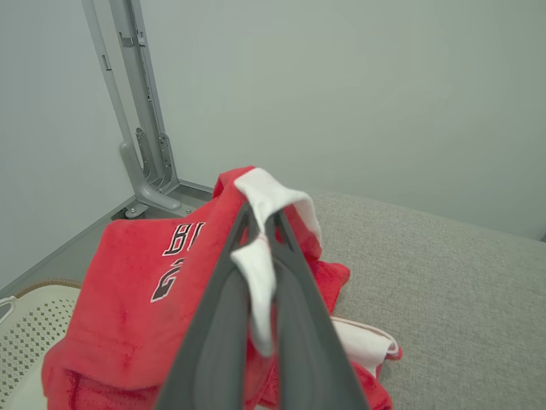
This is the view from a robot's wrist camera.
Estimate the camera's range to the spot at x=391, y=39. ~484 millimetres
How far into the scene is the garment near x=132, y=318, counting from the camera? ~137 millimetres
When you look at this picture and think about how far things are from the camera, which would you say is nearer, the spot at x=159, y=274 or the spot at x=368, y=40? the spot at x=159, y=274
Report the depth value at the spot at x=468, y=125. ~512 millimetres
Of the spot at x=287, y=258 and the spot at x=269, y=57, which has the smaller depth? the spot at x=287, y=258
